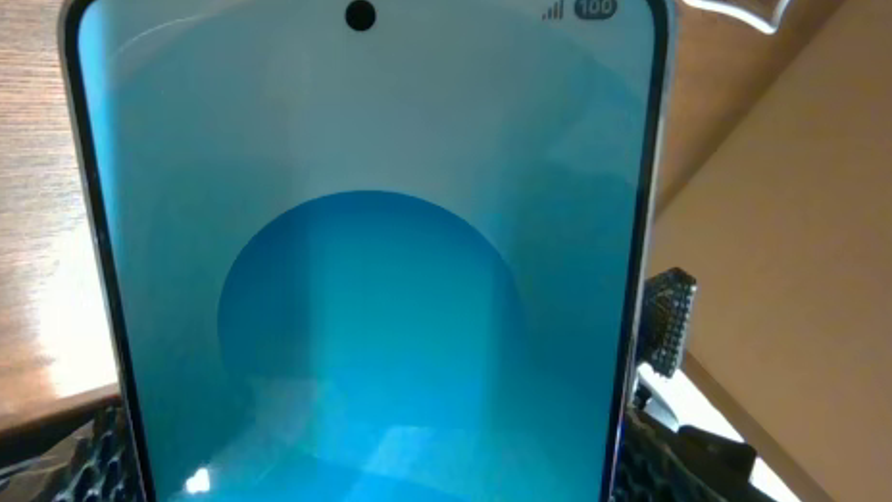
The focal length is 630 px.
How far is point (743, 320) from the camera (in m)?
0.802
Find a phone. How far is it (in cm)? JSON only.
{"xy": [368, 125], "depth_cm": 7.7}
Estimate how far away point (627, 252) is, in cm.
8.1
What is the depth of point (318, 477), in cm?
9.2
